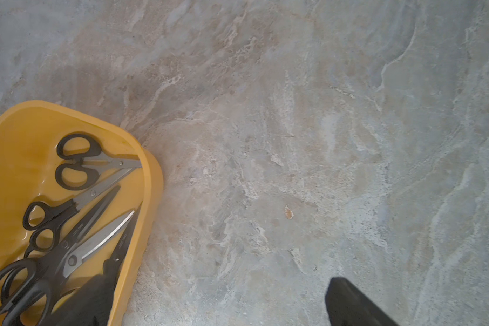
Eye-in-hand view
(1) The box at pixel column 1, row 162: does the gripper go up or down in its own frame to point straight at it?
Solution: down
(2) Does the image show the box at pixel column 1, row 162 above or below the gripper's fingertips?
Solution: above
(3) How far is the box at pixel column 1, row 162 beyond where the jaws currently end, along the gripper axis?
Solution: 5.3 in
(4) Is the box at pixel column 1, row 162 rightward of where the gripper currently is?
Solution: nope
